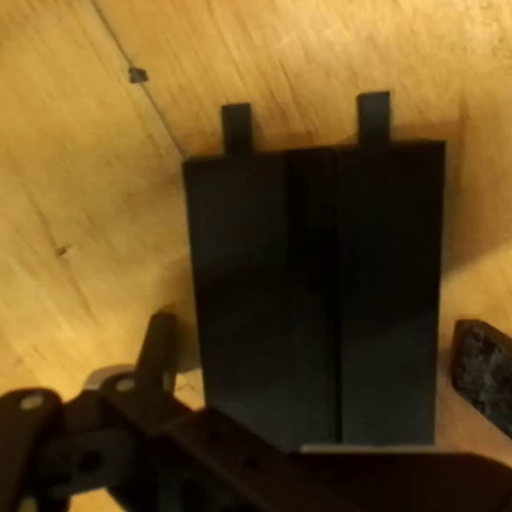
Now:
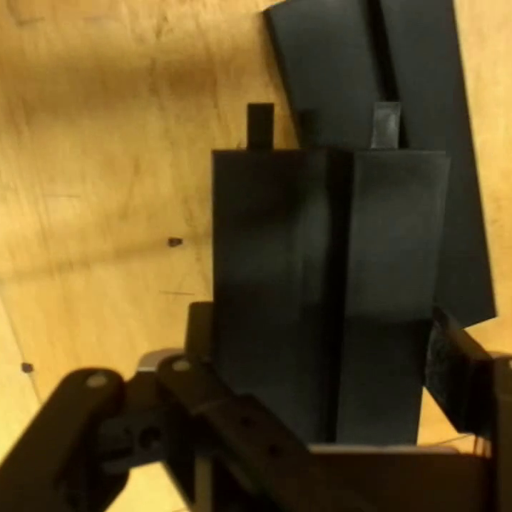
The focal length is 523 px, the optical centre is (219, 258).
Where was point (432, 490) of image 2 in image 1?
on the gripper
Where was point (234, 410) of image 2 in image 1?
on the gripper
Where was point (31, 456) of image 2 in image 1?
on the gripper
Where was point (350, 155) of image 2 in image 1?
moved
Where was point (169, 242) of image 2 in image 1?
out of view
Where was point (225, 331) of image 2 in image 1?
moved
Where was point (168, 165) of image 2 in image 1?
out of view
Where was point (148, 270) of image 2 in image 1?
[506, 264]
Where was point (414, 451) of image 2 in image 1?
on the gripper
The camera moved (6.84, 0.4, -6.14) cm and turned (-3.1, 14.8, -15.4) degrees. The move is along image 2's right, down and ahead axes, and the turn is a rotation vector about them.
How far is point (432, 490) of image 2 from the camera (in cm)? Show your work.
Same point in image 1: it moves with the camera, so can't triangulate
Depth ~ 8.7 cm
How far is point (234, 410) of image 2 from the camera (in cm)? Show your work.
Same point in image 1: it moves with the camera, so can't triangulate
Depth ~ 9.8 cm
